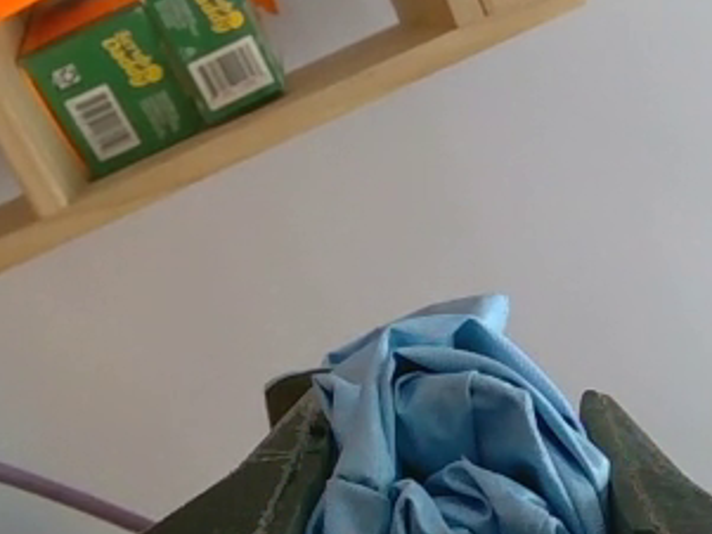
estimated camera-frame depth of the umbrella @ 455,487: 4 inches
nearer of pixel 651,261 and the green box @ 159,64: The green box @ 159,64
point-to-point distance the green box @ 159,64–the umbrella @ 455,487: 18 inches
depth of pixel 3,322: 30 inches
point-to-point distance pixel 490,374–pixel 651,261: 28 inches
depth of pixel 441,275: 31 inches
